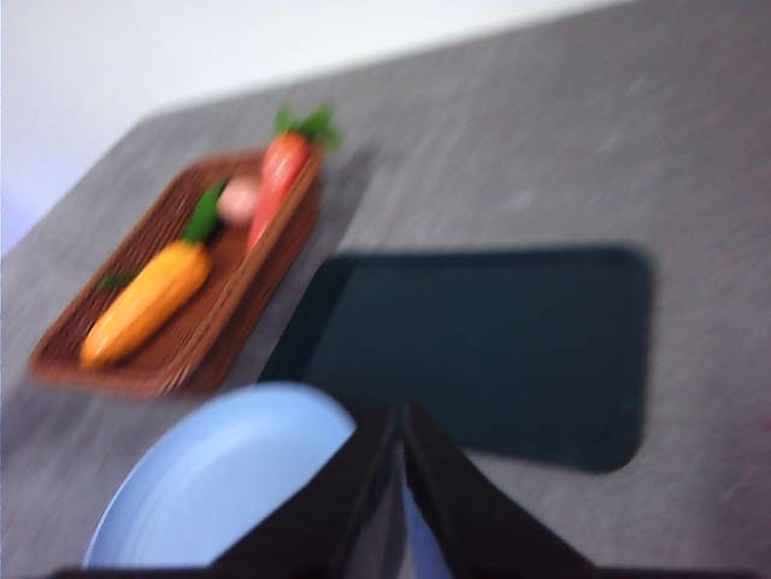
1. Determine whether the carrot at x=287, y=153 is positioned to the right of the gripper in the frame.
No.
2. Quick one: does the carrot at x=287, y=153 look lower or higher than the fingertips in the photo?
Higher.
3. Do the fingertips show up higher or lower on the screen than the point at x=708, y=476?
Higher.
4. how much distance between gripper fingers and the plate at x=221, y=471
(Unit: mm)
Approximately 304 mm.
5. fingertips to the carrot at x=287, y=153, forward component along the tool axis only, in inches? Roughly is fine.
Approximately 16 in.
